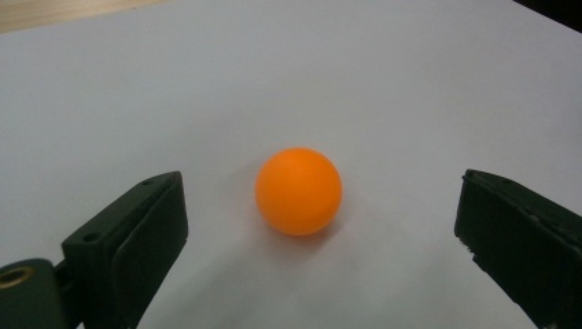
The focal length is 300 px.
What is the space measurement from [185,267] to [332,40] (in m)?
0.211

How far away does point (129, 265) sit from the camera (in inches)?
2.56

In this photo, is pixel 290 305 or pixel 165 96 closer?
pixel 290 305

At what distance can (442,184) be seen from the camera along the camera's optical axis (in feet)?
0.585

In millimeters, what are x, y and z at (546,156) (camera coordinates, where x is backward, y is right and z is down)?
(-207, 179, -5)

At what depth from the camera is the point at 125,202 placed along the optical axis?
74 mm

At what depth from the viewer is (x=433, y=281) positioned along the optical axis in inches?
5.58

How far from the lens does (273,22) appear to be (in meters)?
0.254

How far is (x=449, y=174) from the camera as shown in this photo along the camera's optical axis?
18.4cm

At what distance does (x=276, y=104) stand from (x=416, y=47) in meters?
0.156

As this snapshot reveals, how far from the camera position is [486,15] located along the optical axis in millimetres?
329

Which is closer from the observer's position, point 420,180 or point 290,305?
point 290,305

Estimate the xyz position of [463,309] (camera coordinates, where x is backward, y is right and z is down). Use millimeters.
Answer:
(-136, 79, 67)

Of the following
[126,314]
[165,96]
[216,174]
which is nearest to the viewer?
[126,314]

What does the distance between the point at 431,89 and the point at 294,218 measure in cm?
17.4

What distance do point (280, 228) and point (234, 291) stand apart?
1.31 inches

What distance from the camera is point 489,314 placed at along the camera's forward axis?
5.37 inches

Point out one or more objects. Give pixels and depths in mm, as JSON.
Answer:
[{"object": "ball", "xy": [298, 191], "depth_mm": 122}]
